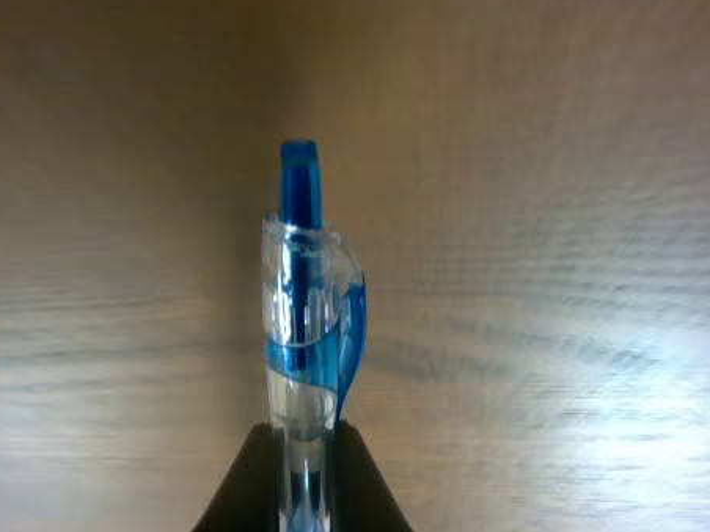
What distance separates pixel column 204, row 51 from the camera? 11.8 centimetres.
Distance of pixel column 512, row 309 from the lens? 13.2 centimetres.
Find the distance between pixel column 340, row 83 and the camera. 11.7 centimetres.
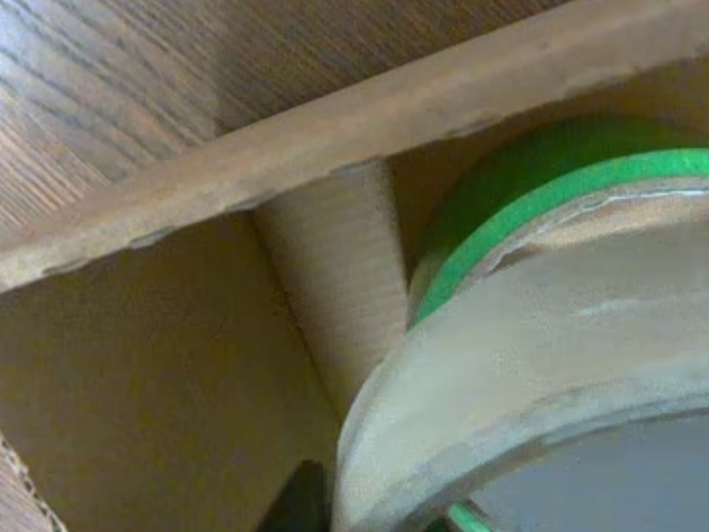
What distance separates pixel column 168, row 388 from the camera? 10.5 centimetres.
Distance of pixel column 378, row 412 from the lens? 8.0 centimetres.
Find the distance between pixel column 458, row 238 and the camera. 11.2 centimetres.
